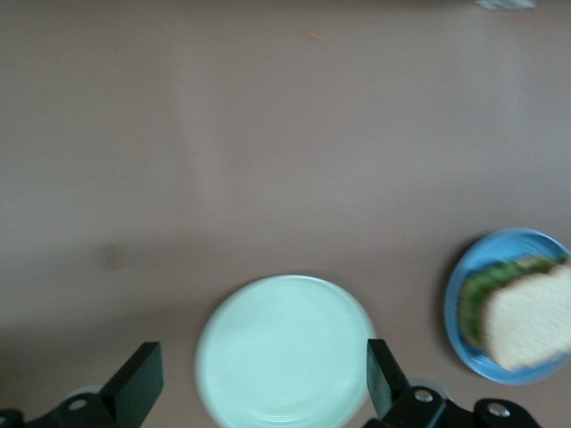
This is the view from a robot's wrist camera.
For the arm to point straight at the plate seen at x=280, y=361, its up/down shift in the gripper's own frame is 12.8 centimetres down.
Ignoring sideways offset, the plate seen at x=280, y=361 is ahead of the fingertips along the gripper's pointing direction by 23.1 centimetres.
